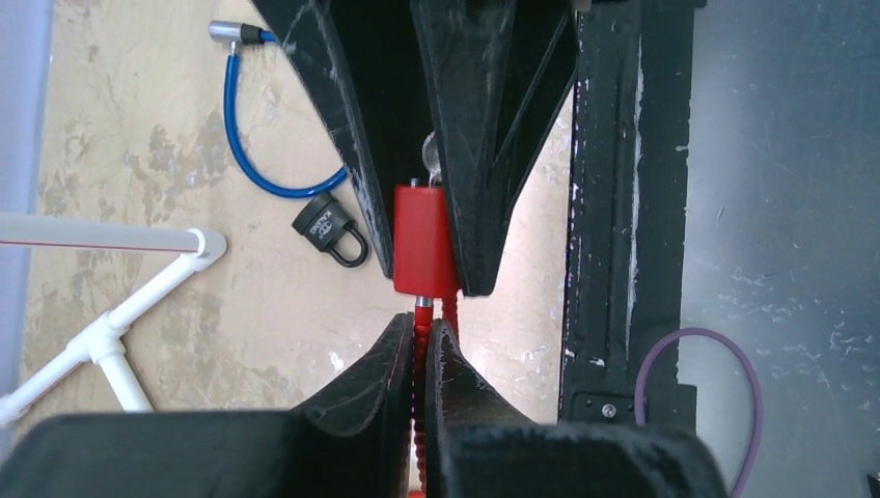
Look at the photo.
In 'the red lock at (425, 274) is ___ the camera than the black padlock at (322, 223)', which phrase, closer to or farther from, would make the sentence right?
closer to
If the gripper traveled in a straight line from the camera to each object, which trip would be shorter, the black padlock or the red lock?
the red lock
